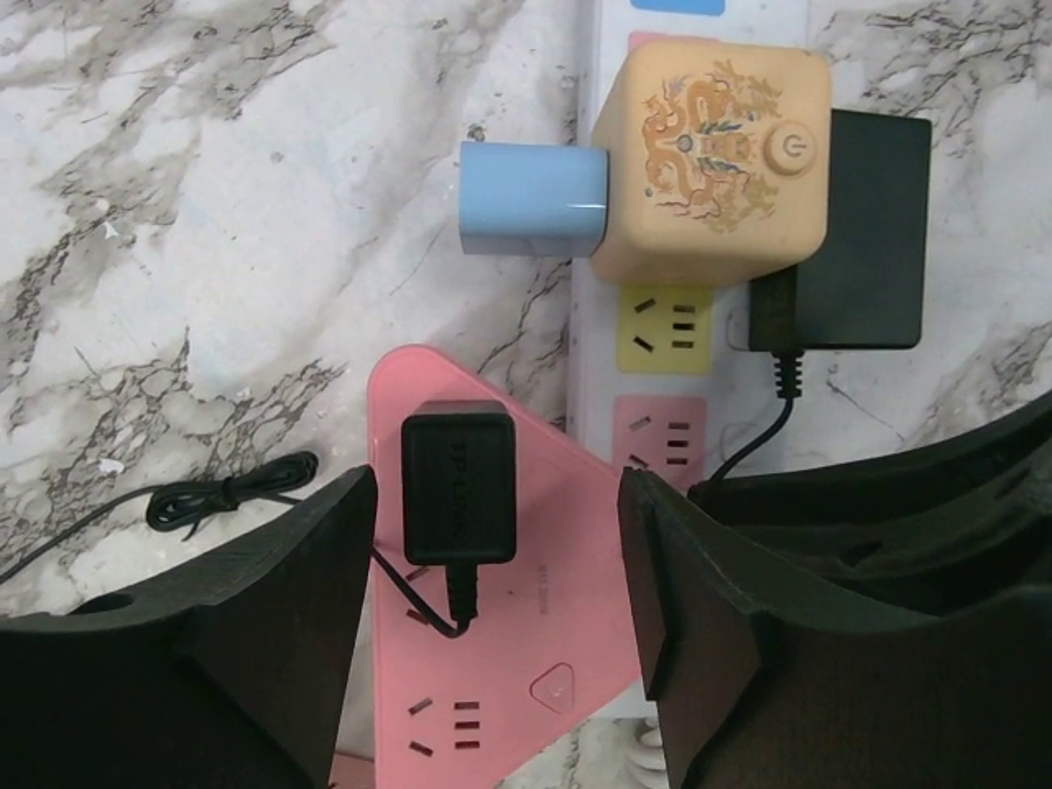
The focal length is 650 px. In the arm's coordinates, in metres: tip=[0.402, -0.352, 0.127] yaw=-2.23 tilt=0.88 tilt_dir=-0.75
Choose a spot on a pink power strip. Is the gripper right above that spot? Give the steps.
Pink power strip: at (472, 705)
Spot straight below the gripper: (501, 482)
Gap right in the image ≈ -0.005 m
Gap up in the image ≈ -0.075 m
Image right, in the arm's axes = (cos(yaw), sin(yaw)) = (cos(-2.23), sin(-2.23)) = (-0.612, -0.790)
Image up, in the arm's axes = (-sin(yaw), cos(yaw)) = (0.790, -0.612)
Move = gap right × image right + gap up × image up = -0.005 × (-0.612, -0.790) + (-0.075) × (0.790, -0.612) = (-0.056, 0.050) m
Target = tip + move = (0.402, -0.352) + (-0.056, 0.050) = (0.346, -0.302) m
Length of the move = √((-0.056)² + 0.050²) = 0.075 m
Lined up (within 0.02 m)? 0.075 ≥ 0.02, so no
